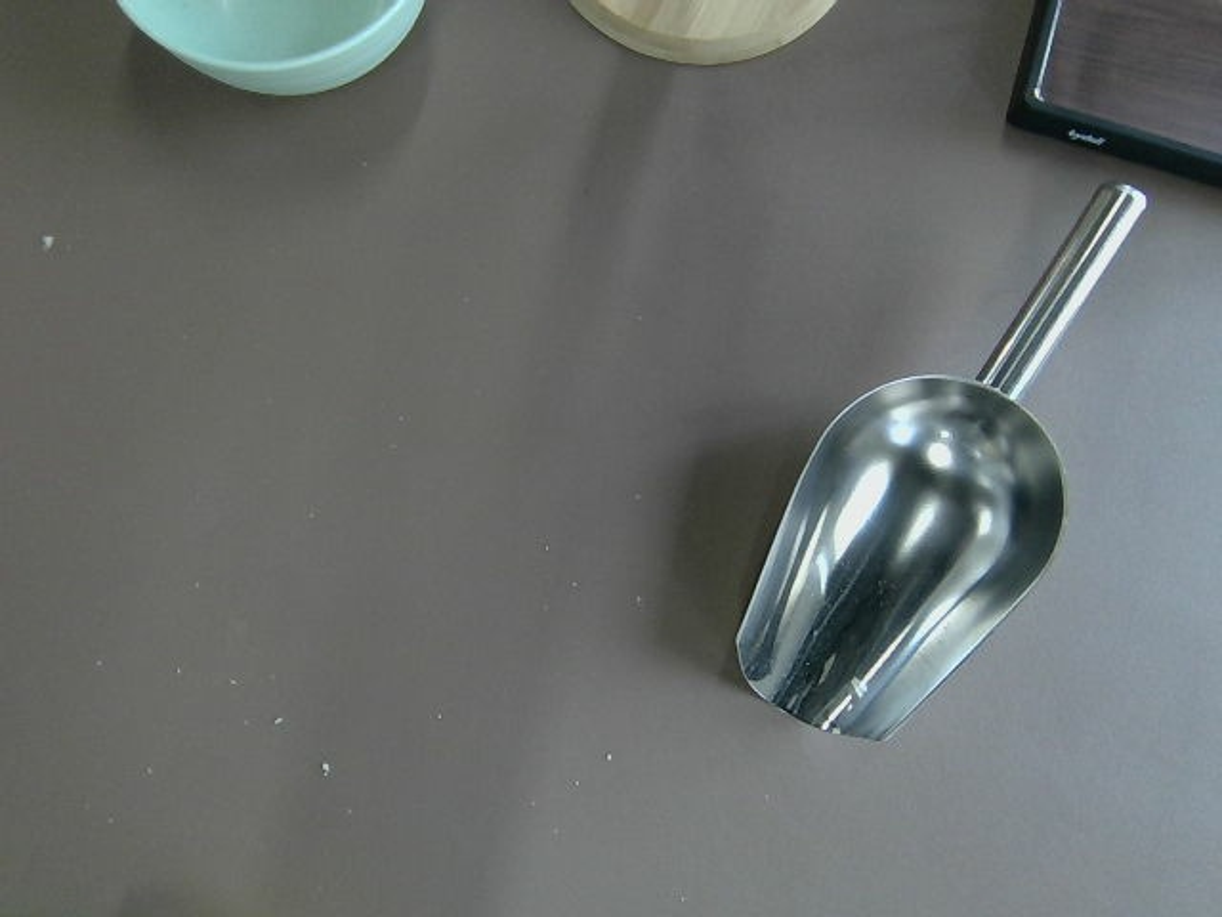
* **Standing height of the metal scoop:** 5.7 cm
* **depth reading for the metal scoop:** 35.1 cm
